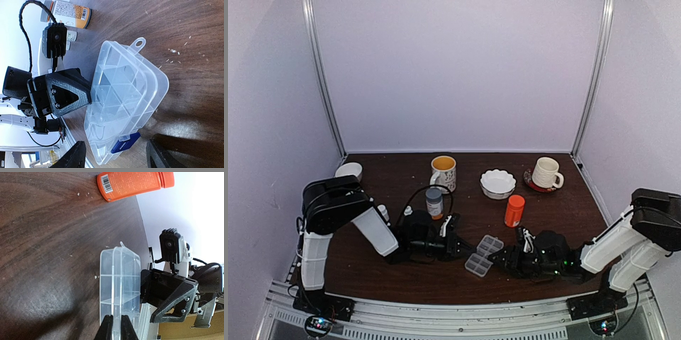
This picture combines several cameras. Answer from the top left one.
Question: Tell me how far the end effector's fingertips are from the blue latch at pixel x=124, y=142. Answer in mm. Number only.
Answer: 8

